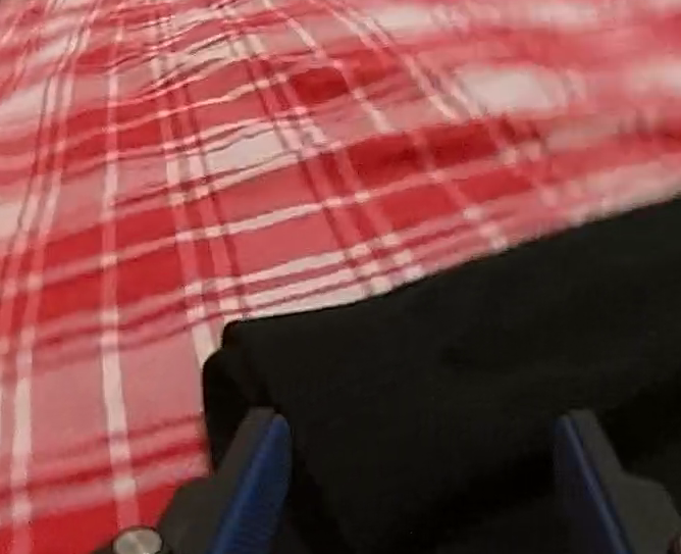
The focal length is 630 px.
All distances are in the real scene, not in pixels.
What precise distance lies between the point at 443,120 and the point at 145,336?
0.672ft

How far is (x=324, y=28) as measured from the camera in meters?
0.494

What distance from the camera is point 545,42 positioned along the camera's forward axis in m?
0.444

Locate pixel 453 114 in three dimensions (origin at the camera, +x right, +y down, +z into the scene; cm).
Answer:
(6.4, -9.5, 35.1)

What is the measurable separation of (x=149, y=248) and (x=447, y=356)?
6.46 inches

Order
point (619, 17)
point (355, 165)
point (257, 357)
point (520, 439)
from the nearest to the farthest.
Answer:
1. point (520, 439)
2. point (257, 357)
3. point (355, 165)
4. point (619, 17)

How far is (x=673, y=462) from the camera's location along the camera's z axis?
155 millimetres

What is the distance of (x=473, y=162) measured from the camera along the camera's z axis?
0.306 m

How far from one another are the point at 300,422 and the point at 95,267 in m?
0.158

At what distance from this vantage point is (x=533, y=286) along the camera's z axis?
188mm

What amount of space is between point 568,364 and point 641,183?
15.2cm

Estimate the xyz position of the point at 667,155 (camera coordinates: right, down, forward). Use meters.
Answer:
(0.172, -0.065, 0.294)

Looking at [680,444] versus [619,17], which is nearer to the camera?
[680,444]

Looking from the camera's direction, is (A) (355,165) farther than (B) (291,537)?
Yes

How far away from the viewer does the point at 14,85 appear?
0.505 meters

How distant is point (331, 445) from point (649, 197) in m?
0.200

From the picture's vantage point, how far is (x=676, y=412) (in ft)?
0.535

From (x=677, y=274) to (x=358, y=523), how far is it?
12.9 cm

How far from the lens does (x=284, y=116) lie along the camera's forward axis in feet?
1.234

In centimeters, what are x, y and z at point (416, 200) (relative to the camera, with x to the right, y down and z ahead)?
(3.5, -3.6, 28.8)

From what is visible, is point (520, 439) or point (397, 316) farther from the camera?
point (397, 316)

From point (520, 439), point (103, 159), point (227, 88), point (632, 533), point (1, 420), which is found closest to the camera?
point (632, 533)

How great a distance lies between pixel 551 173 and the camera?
28.9 cm
